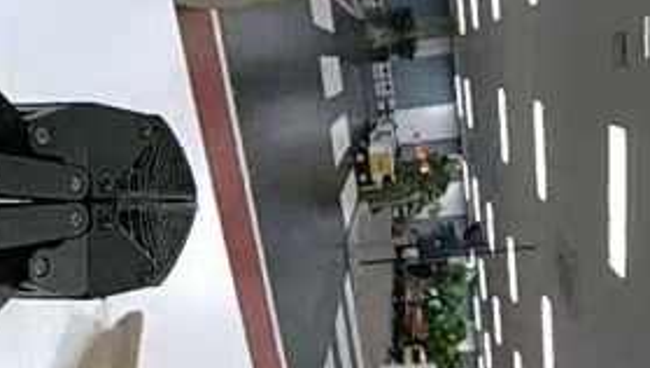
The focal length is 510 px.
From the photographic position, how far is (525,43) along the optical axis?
650.0 centimetres

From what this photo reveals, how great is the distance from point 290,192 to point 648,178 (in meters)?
2.750

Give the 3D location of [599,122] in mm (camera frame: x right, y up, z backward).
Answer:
(2389, 538, -4215)

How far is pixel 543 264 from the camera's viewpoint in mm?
6658

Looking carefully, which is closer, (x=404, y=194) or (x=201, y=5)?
(x=201, y=5)

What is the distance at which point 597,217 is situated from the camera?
14.659 feet

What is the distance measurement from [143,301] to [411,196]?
8.794 metres

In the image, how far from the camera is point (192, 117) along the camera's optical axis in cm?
60.1

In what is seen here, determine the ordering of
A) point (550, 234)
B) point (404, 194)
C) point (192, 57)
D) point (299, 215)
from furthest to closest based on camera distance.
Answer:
1. point (404, 194)
2. point (550, 234)
3. point (299, 215)
4. point (192, 57)

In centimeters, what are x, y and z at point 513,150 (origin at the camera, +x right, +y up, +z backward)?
(302.0, 53.9, -787.4)

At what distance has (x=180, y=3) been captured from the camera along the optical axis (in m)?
2.561

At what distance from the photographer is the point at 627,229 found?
382.8 centimetres

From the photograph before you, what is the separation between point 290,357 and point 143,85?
11.540 ft

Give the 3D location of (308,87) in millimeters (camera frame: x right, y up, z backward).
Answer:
(-171, 1088, -5773)

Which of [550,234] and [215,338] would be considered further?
[550,234]

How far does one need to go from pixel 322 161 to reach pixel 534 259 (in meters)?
3.542

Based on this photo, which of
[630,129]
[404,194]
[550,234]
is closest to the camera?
[630,129]

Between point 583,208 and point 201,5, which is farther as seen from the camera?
point 583,208

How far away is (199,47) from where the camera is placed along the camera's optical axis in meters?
2.767

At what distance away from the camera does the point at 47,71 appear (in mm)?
392

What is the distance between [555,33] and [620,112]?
178.9cm

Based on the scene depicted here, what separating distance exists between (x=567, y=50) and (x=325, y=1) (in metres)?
4.089

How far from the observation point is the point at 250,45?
3.730 m
